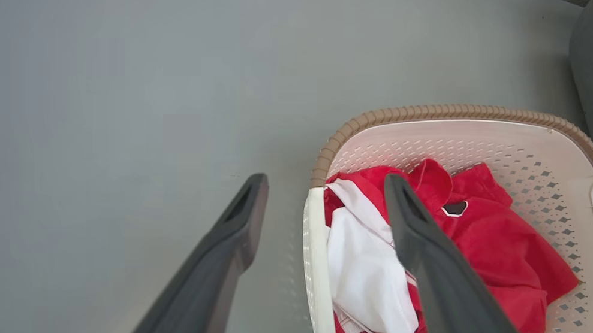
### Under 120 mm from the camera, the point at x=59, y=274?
no

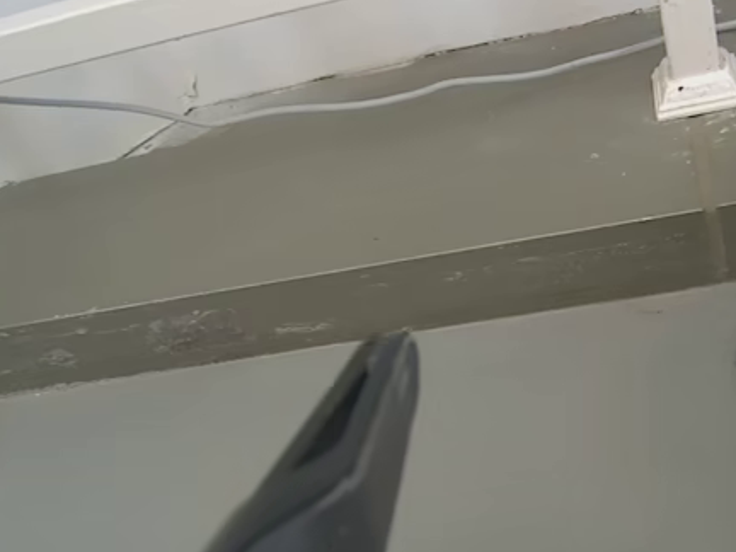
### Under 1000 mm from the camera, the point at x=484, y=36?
yes

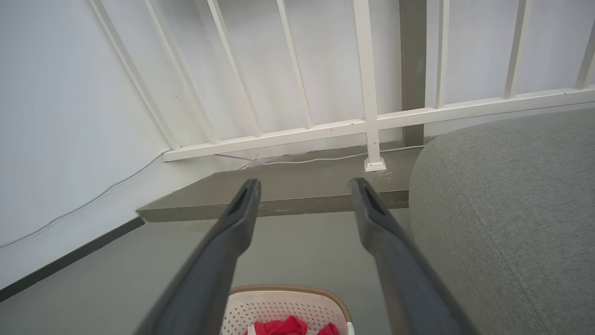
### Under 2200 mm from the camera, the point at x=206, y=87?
yes

